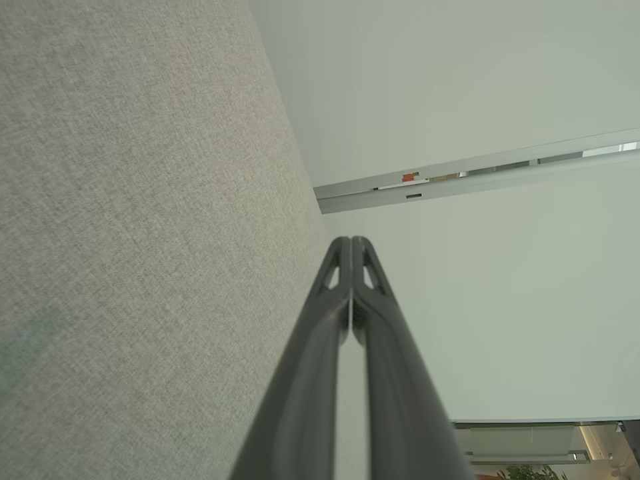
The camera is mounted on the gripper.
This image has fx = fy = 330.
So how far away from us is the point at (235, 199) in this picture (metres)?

Somewhere near 0.263 metres.

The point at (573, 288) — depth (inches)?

30.7 inches.

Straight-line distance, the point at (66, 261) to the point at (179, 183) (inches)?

That's roughly 3.2 inches.

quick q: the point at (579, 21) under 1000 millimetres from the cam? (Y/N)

Y

